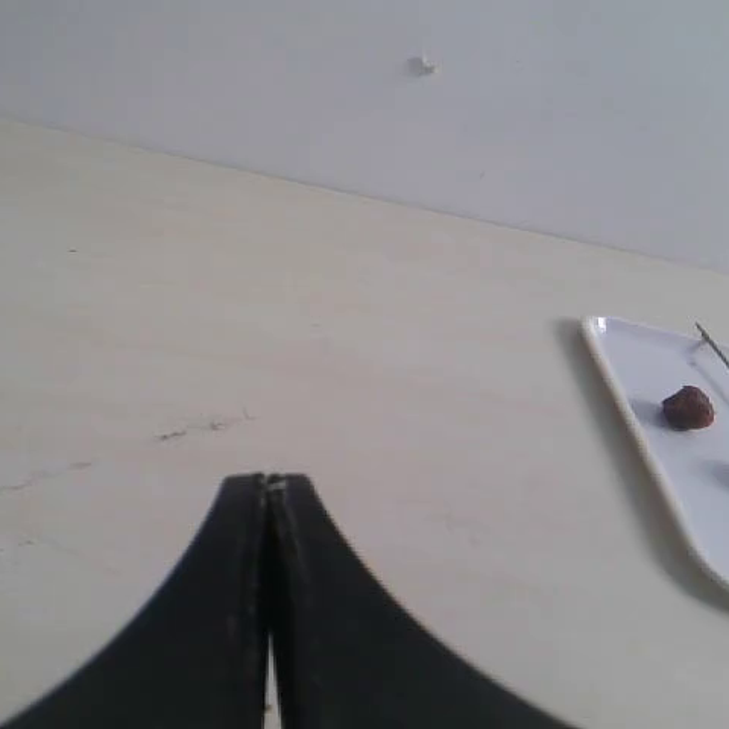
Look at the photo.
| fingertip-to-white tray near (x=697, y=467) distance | 40.9 centimeters |
